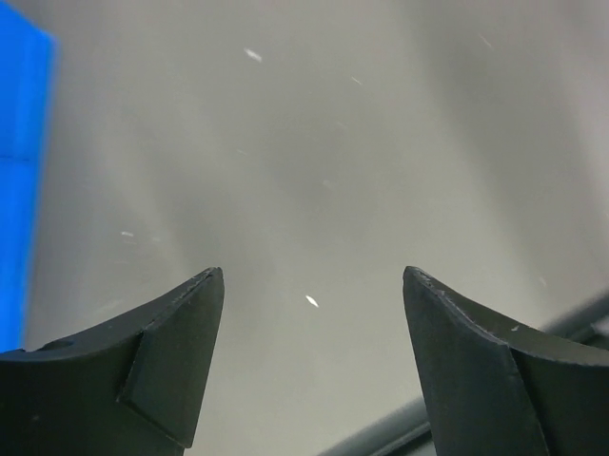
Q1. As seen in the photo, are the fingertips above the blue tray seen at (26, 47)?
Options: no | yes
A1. no

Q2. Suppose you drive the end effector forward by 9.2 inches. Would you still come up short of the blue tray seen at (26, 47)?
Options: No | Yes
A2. No

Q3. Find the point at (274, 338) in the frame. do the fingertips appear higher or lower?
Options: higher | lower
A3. higher

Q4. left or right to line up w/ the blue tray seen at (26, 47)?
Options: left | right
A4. left

